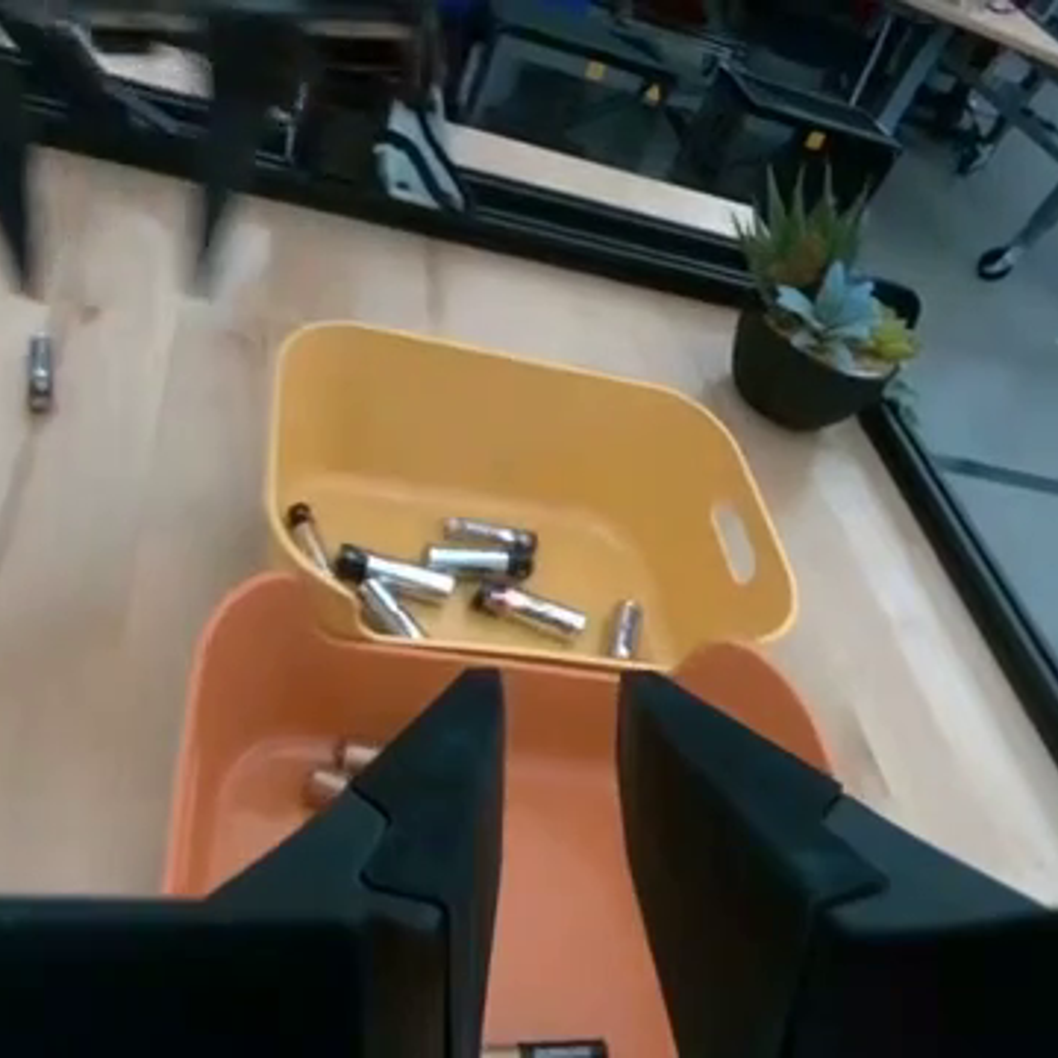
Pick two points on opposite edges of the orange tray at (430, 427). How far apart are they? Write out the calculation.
True size ≈ 21.1 cm
Edges: (268, 470), (775, 531)
Size in the image = √((775 - 268)² + (531 - 470)²) = 511 px
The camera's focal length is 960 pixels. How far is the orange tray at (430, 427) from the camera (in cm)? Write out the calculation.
Depth = focal length × true size / size in the image = 960 × 21.1 / 511 = 39.6 cm
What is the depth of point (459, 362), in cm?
40.2
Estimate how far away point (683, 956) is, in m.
0.082
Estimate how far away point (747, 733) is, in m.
0.087
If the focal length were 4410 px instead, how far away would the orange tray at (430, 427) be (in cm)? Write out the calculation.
Depth = focal length × true size / size in the image = 4410 × 21.1 / 511 = 182.1 cm
